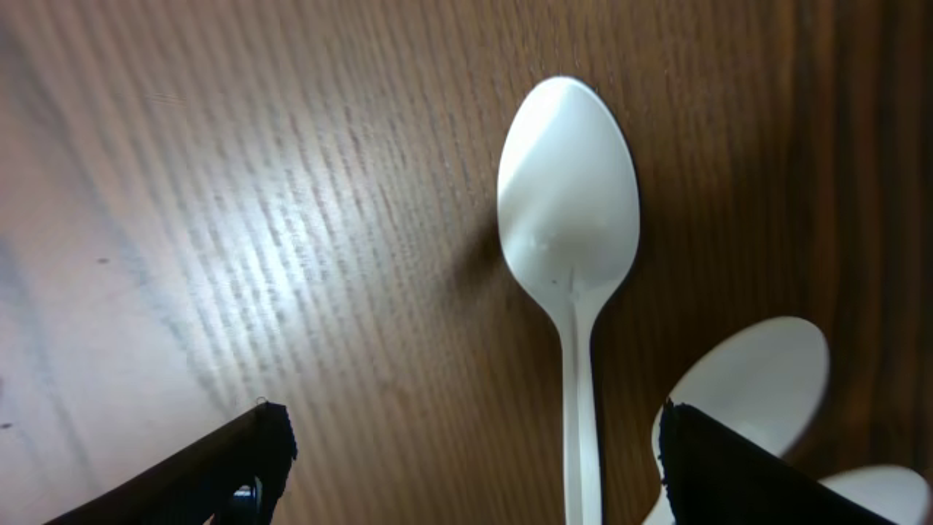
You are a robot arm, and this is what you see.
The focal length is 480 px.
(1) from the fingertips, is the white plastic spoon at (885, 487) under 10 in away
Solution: yes
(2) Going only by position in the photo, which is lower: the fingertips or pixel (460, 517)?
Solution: pixel (460, 517)
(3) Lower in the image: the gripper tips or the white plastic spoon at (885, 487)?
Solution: the white plastic spoon at (885, 487)
